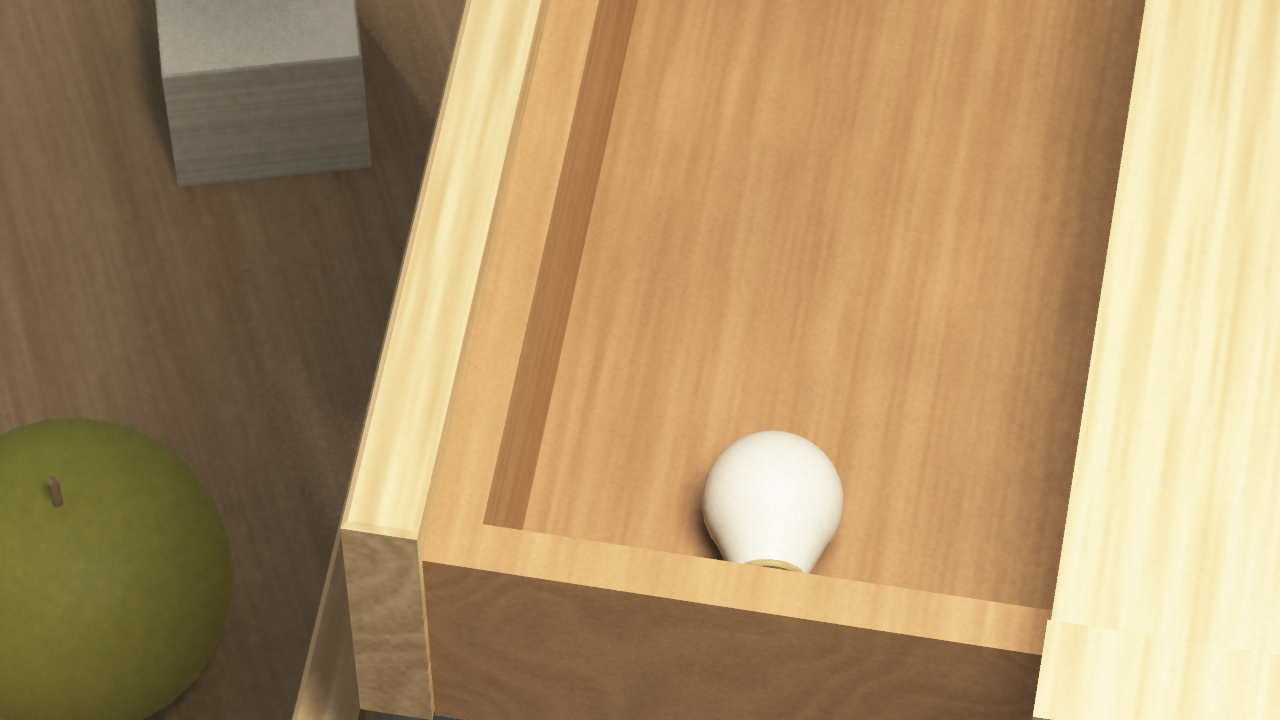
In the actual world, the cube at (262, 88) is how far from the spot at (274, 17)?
1.8 cm
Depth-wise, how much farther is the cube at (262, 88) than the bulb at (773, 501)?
43.7 cm
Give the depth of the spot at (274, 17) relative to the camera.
125.8 cm
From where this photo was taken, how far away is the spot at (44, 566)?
115.5 cm
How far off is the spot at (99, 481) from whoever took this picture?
116.6 cm
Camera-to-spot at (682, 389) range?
85.7 cm
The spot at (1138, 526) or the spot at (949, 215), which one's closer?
the spot at (1138, 526)
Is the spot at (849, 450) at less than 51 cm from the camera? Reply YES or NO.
NO
